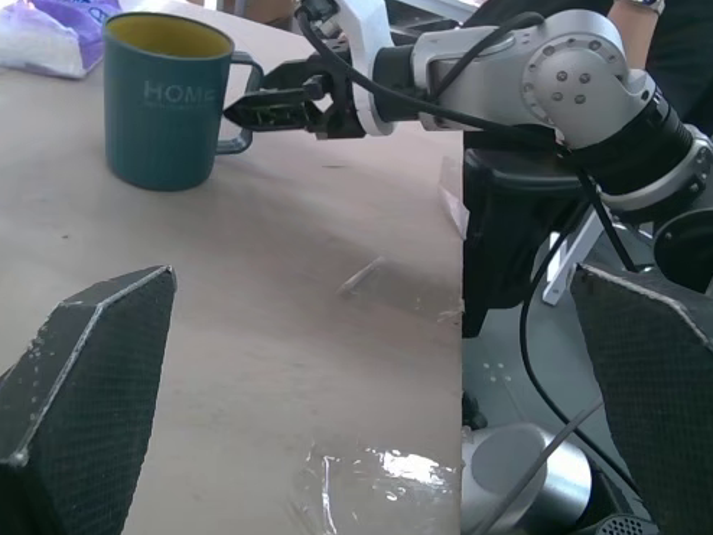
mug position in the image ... (162, 95)
